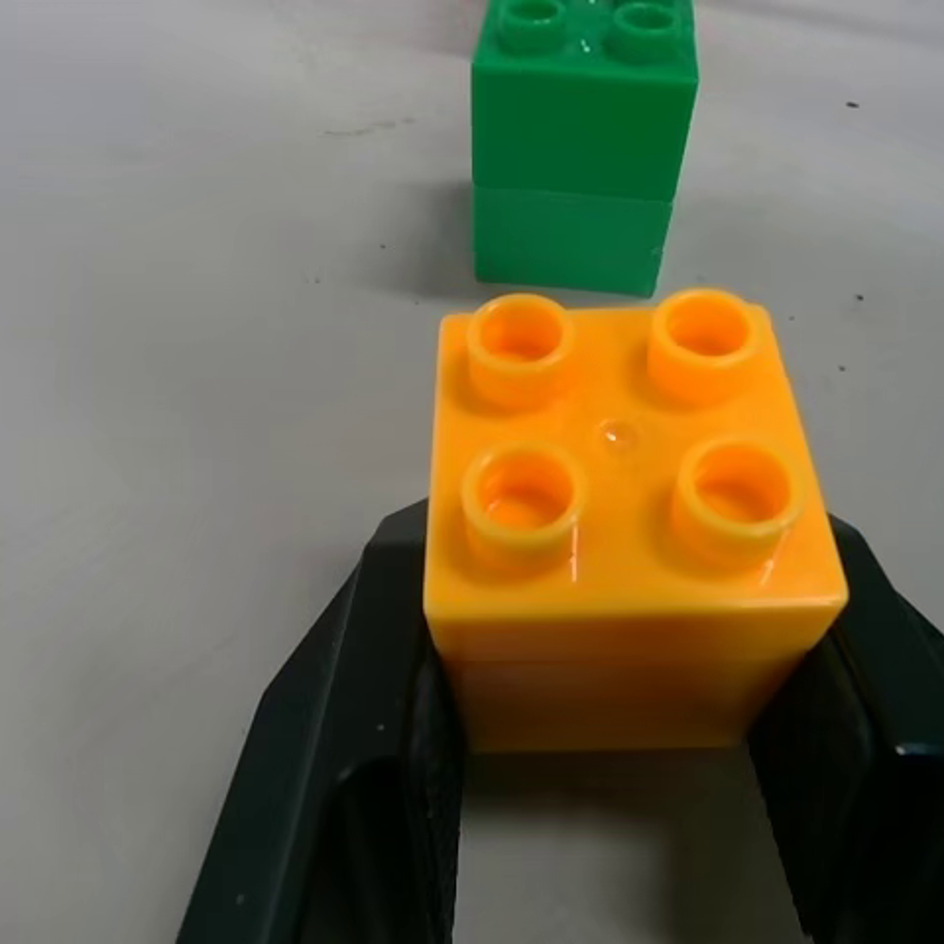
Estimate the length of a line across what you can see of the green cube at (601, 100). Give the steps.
True size: about 3.1 cm
Opposite edges: (472, 100), (693, 100)
Size in the image = 693 - 472 = 221 px
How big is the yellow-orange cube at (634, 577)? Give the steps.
True size: about 4.5 cm
Opposite edges: (626, 309), (640, 748)
Size in the image = sqrt((640 - 626)^2 + (748 - 309)^2) = 439 px
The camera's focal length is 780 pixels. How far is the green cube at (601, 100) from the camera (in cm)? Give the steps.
Distance = focal length * true size / size in the image = 780 * 3.1 / 221 = 10.9 cm
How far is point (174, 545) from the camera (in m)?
0.101
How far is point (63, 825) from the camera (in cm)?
8.1
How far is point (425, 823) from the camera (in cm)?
6.2
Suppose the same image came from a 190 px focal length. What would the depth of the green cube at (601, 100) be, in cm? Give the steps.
Distance = focal length * true size / size in the image = 190 * 3.1 / 221 = 2.7 cm
